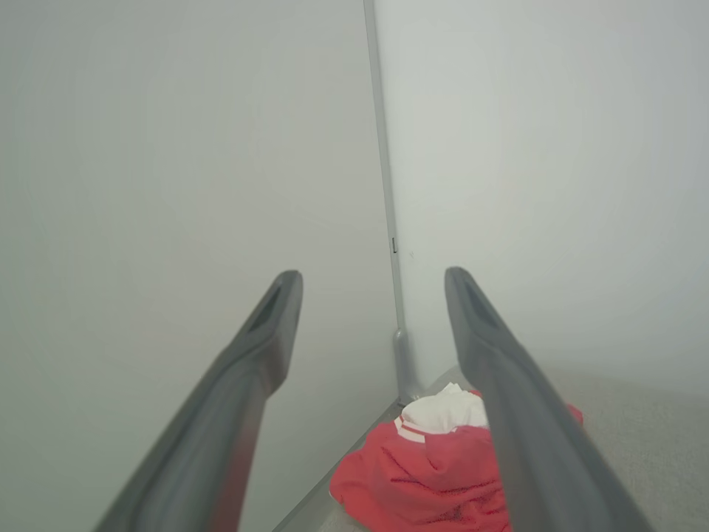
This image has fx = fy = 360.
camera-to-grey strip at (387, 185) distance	0.793m
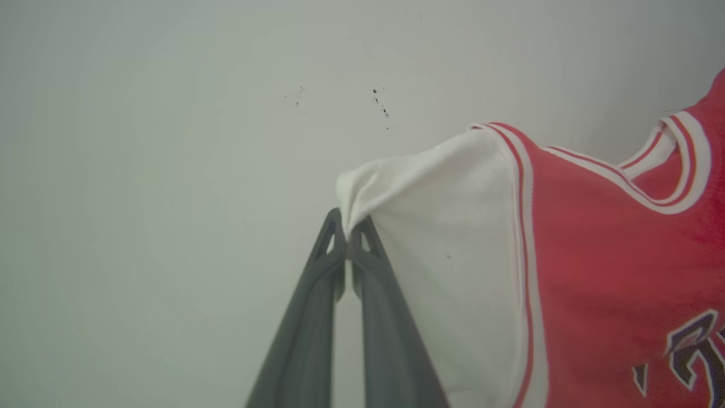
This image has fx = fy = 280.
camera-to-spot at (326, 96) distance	0.305m
